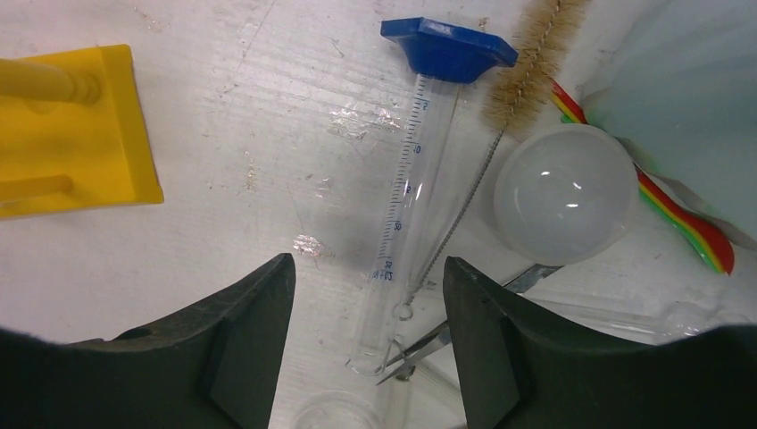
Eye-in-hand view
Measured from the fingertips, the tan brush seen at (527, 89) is 11.1 centimetres away.
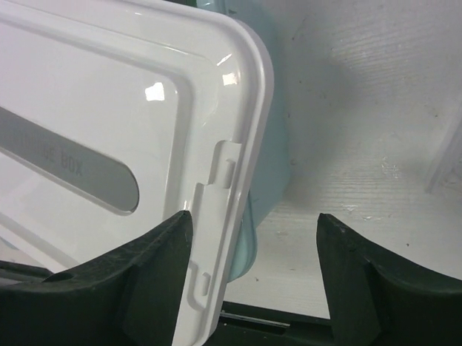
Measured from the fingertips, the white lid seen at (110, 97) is 11.3 centimetres away.
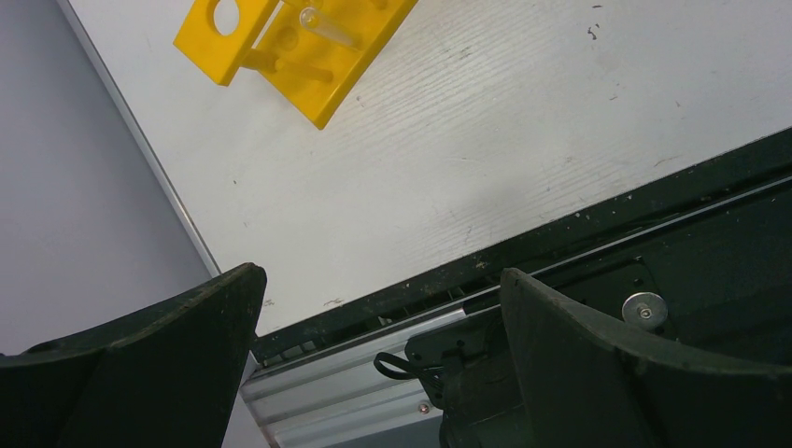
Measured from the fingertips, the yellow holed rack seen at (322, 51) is 21.9 centimetres away.
